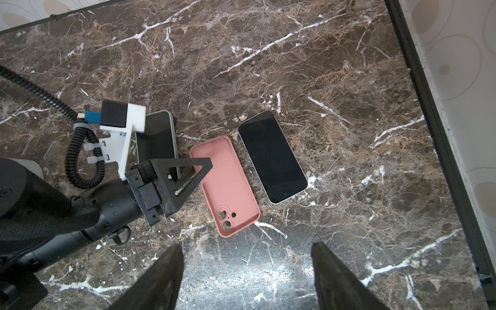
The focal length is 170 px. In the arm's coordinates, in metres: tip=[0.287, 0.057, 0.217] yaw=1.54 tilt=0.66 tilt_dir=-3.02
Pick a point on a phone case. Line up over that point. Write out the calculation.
Phone case: at (233, 206)
Going straight down, the gripper lands at: (261, 209)
Error right in the picture ~ -0.049 m
Error up in the picture ~ 0.005 m
Picture right, in the arm's axes = (cos(yaw), sin(yaw)) = (cos(1.54), sin(1.54)) = (0.031, 1.000)
Picture up, in the arm's axes = (-sin(yaw), cos(yaw)) = (-1.000, 0.031)
Move = error right * picture right + error up * picture up = -0.049 * (0.031, 1.000) + 0.005 * (-1.000, 0.031) = (-0.007, -0.049) m
New position = tip + move = (0.287, 0.057) + (-0.007, -0.049) = (0.280, 0.008) m
Distance to move = sqrt((-0.007)**2 + (-0.049)**2) = 0.049 m
Lined up before moving (within 0.02 m)? 0.049 >= 0.02, so no
